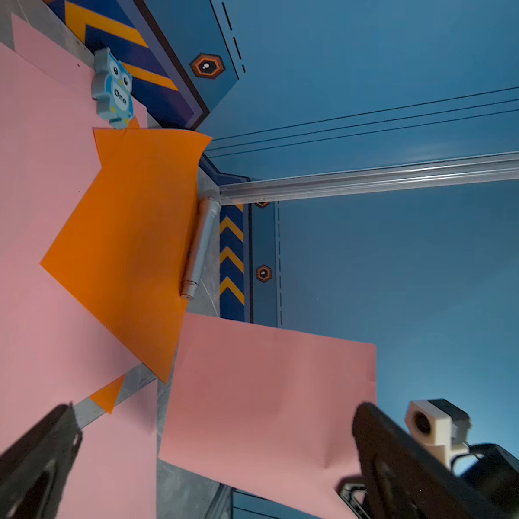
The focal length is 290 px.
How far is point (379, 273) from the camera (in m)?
0.716
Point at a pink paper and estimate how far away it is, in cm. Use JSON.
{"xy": [267, 388], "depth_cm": 30.2}
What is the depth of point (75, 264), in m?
0.297
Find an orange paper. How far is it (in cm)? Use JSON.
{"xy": [118, 253], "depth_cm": 36.3}
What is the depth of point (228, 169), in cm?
72.5
